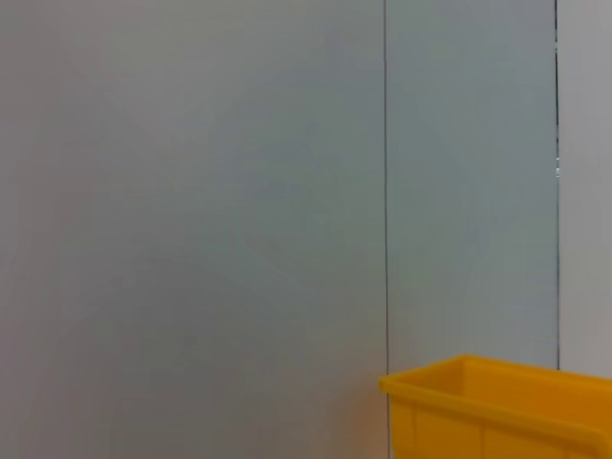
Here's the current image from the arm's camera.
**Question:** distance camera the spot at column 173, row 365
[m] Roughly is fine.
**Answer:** 0.42 m or so.

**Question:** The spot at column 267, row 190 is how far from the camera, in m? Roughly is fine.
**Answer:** I'd estimate 0.49 m.

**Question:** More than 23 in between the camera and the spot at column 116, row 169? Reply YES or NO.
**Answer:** NO.

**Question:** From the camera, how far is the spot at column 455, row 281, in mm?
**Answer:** I'd estimate 683 mm.

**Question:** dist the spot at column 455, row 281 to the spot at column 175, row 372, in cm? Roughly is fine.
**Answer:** Around 38 cm.

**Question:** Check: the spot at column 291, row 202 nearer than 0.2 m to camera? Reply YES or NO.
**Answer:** NO.

